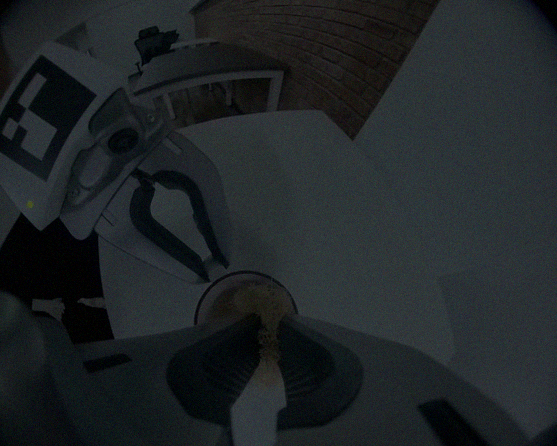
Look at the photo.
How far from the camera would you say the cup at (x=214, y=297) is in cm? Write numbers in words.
Eleven centimetres
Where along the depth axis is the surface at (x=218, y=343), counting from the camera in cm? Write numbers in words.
Six centimetres
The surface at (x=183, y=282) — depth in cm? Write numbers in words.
Eighteen centimetres
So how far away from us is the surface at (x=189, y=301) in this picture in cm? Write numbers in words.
Seventeen centimetres
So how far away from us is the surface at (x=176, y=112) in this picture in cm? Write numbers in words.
One hundred forty-three centimetres
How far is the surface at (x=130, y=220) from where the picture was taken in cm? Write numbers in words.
Eight centimetres
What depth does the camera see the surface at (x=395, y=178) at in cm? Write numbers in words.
Thirty-one centimetres
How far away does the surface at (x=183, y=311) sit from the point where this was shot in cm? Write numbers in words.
Seventeen centimetres
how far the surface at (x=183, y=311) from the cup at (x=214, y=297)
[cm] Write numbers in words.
Twelve centimetres
